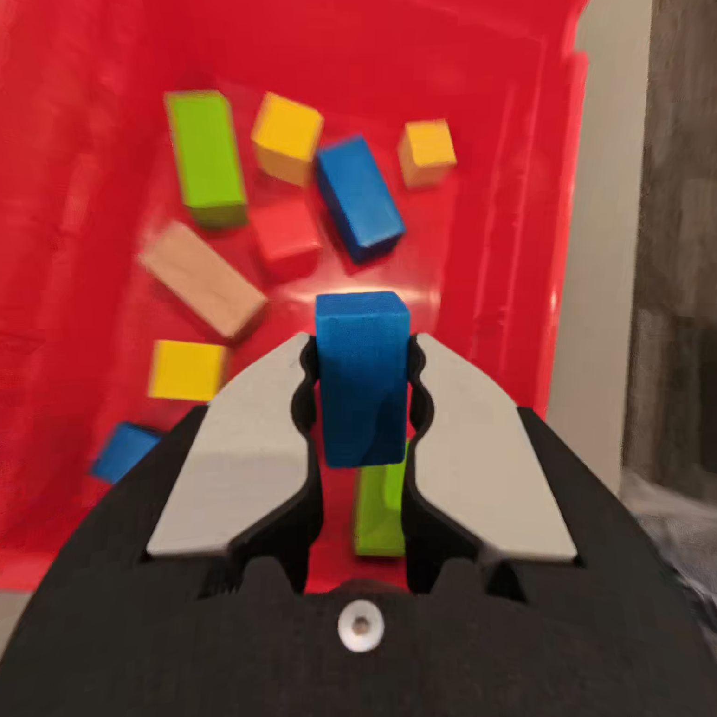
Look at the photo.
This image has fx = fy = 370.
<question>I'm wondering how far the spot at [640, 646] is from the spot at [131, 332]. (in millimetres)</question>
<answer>242 millimetres.</answer>
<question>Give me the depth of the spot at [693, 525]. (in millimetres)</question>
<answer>570 millimetres.</answer>
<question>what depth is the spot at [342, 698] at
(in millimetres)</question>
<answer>42 millimetres.</answer>
